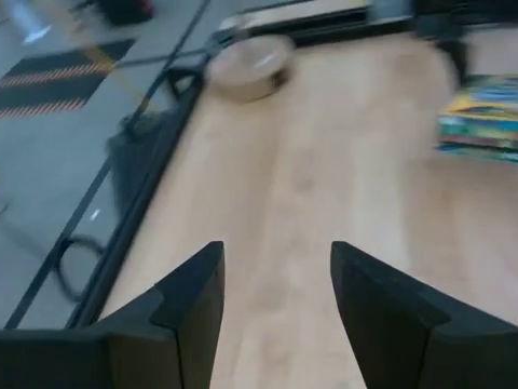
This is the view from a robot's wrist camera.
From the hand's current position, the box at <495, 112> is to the right.
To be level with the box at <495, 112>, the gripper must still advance 8.3in.
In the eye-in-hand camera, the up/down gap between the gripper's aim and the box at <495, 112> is 0.9in up.
